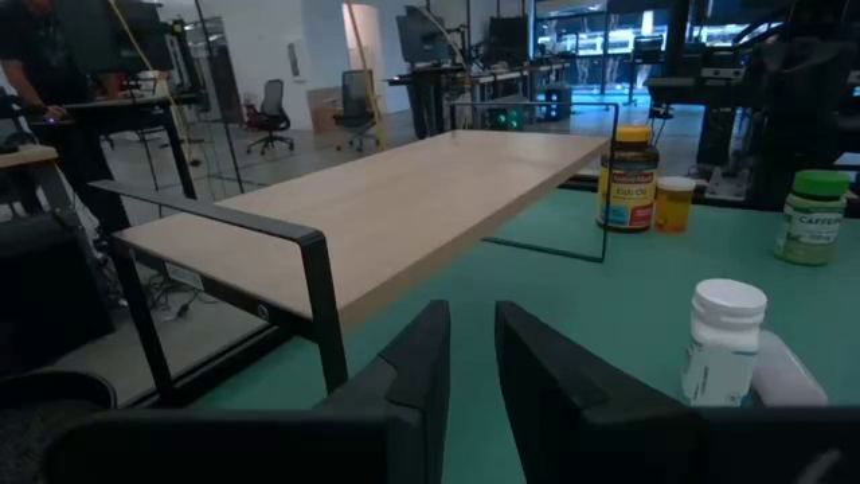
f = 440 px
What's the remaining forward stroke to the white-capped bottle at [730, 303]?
14.1 cm

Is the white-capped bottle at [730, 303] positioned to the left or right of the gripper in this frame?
right

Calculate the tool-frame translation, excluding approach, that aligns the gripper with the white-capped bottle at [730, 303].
17.1 cm right, then 6.8 cm down

